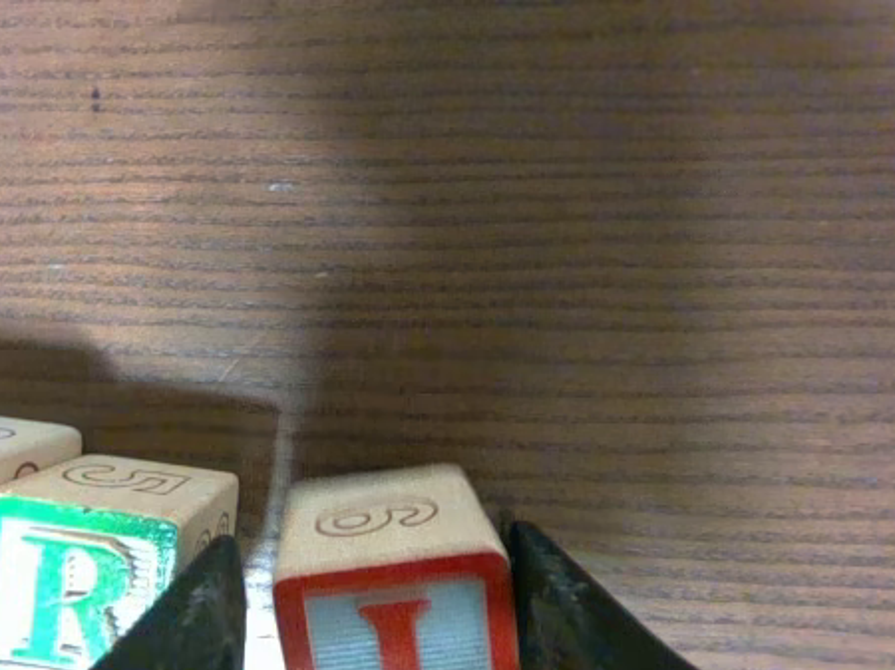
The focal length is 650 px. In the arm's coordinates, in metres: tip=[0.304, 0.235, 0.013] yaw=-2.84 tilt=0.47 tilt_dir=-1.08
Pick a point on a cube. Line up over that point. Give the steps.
Cube: pixel (392, 565)
Spot straight below the gripper: (360, 592)
Offset right in the picture ≈ 0.006 m
Offset up in the picture ≈ 0.008 m
Picture right, in the arm's axes = (cos(yaw), sin(yaw)) = (cos(-2.84), sin(-2.84)) = (-0.955, -0.297)
Picture up, in the arm's axes = (-sin(yaw), cos(yaw)) = (0.297, -0.955)
Move = offset right * picture right + offset up * picture up = 0.006 * (-0.955, -0.297) + 0.008 * (0.297, -0.955) = (-0.003, -0.009) m
Target = tip + move = (0.304, 0.235) + (-0.003, -0.009) = (0.301, 0.226) m
Distance to move = sqrt((-0.003)^2 + (-0.009)^2) = 0.009 m
Lined up before moving (within 0.02 m)? 0.009 < 0.02, so yes
